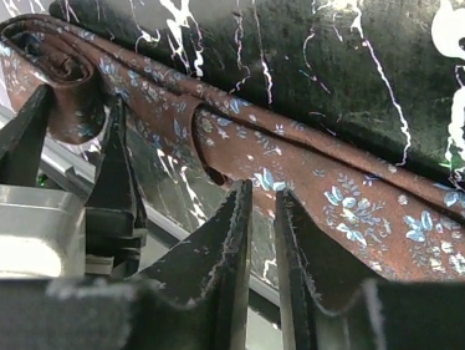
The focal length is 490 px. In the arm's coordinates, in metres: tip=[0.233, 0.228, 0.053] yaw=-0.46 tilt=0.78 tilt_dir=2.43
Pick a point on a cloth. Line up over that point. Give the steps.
Cloth: pixel (413, 227)
Going straight down, the gripper lands at: (334, 139)
Gap right in the picture ~ 0.036 m
Gap up in the picture ~ -0.016 m
Picture right, in the arm's axes = (cos(yaw), sin(yaw)) = (cos(-0.46), sin(-0.46)) = (0.896, -0.444)
Picture up, in the arm's axes = (-sin(yaw), cos(yaw)) = (0.444, 0.896)
Move = gap right * picture right + gap up * picture up = 0.036 * (0.896, -0.444) + (-0.016) * (0.444, 0.896) = (0.025, -0.030) m
New position = tip + move = (0.233, 0.228) + (0.025, -0.030) = (0.258, 0.198) m
Length of the move = sqrt(0.025**2 + (-0.030)**2) = 0.039 m
Lined up before moving (within 0.02 m)? 0.039 >= 0.02, so no
